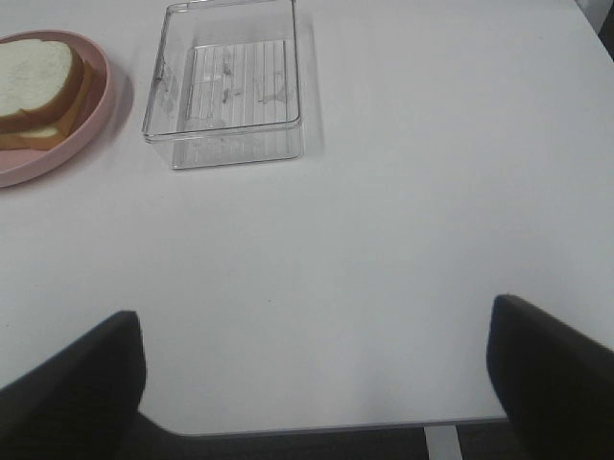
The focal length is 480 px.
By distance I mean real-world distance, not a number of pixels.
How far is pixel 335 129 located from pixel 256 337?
0.673 feet

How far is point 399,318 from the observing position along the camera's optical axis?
1.114ft

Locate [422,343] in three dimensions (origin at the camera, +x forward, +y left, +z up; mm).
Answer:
(328, -79, -89)

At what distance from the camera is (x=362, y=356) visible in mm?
327

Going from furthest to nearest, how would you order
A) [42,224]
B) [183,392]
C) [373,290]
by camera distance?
[42,224], [373,290], [183,392]

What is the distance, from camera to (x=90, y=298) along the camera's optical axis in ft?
1.217

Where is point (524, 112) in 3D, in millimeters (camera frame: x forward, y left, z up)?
(434, -195, 90)

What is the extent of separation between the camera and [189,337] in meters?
0.346

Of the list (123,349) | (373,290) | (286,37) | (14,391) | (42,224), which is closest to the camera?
(14,391)

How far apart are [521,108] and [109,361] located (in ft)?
1.408

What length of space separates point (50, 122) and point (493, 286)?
0.402 m

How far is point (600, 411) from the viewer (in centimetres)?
7.8

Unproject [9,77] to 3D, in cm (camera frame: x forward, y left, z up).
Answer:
(45.1, 27.8, 12.6)

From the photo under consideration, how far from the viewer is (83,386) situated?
0.092 m

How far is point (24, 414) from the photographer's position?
0.075 m

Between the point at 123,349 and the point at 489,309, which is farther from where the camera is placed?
the point at 489,309

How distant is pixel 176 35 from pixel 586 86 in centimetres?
40.6

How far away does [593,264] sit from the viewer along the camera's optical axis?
34.9 centimetres

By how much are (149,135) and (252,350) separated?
19.2 cm

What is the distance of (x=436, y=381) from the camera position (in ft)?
1.029

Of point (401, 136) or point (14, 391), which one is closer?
point (14, 391)

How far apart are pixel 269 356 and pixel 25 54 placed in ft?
1.238

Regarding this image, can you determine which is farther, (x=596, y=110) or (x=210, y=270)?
(x=596, y=110)
